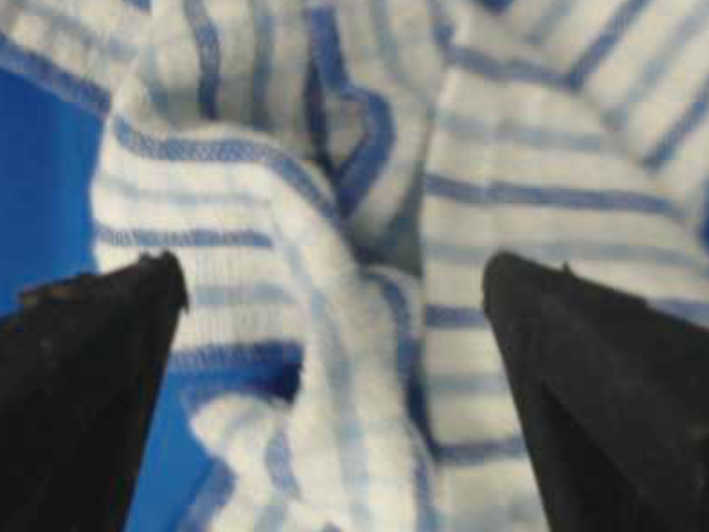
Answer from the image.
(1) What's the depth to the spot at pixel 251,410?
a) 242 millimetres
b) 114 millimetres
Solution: a) 242 millimetres
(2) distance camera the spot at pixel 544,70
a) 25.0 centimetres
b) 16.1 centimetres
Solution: a) 25.0 centimetres
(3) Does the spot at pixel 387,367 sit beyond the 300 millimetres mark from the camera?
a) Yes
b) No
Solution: b) No
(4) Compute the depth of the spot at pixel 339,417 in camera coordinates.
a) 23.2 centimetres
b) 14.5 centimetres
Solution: a) 23.2 centimetres
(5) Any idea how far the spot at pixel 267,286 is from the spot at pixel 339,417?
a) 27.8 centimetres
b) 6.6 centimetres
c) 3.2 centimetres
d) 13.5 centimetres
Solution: c) 3.2 centimetres
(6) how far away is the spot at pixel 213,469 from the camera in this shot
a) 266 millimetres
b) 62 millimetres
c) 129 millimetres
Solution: a) 266 millimetres
